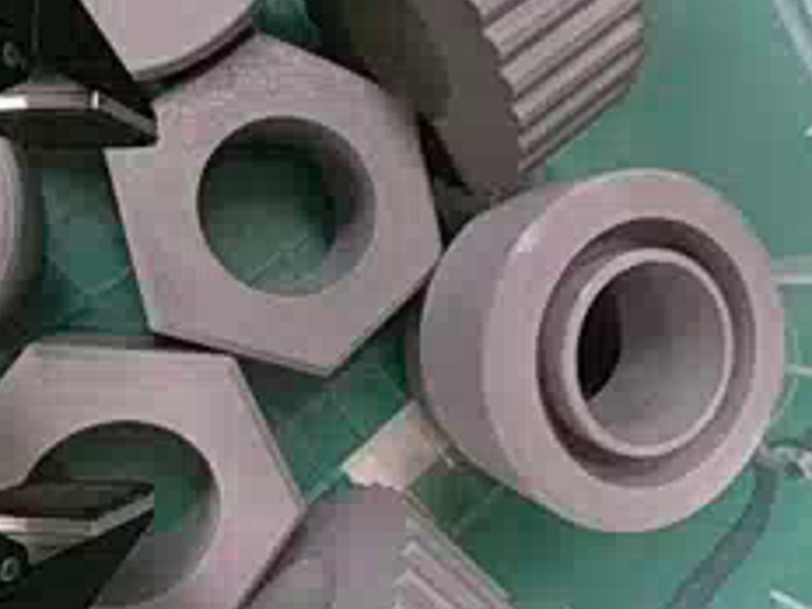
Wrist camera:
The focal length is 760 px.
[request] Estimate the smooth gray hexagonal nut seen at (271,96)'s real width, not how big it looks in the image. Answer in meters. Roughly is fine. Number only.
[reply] 0.08
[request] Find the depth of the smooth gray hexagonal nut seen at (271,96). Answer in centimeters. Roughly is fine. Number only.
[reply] 21
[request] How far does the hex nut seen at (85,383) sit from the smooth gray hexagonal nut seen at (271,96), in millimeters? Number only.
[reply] 90
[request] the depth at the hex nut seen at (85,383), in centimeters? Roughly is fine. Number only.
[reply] 19
